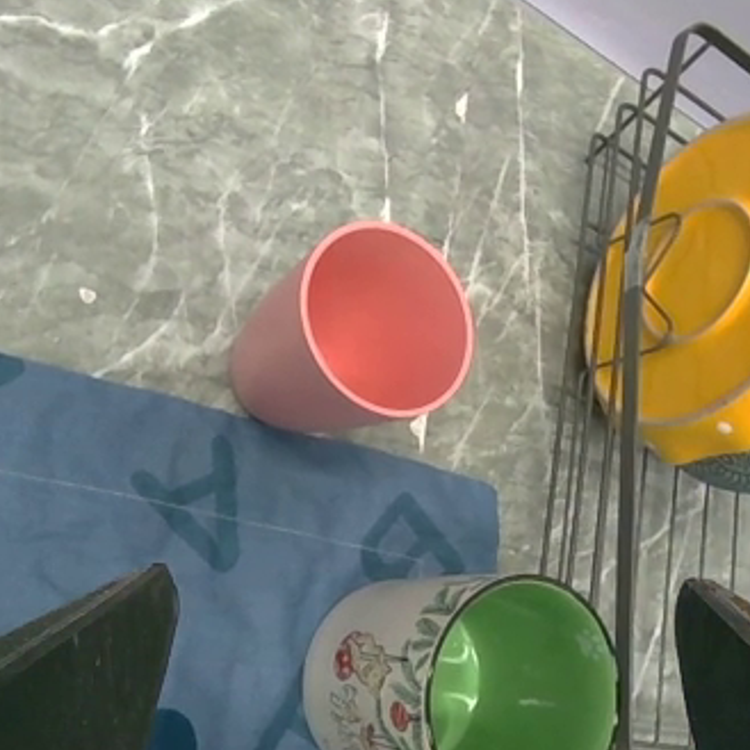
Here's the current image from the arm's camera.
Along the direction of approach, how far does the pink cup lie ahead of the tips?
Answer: The pink cup: 23.2 cm.
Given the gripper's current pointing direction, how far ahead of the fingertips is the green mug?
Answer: 12.6 cm along the approach axis.
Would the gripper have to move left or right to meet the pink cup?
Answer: Left!
